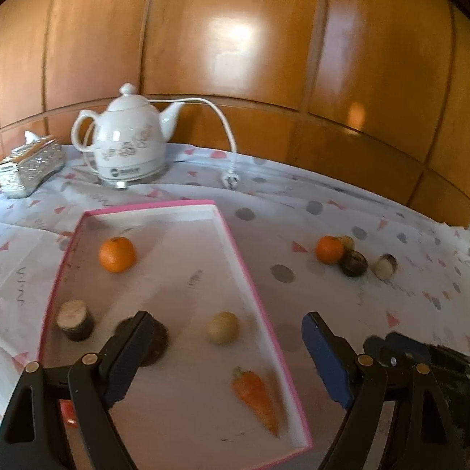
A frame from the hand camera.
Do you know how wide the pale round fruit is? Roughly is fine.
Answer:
around 27 millimetres
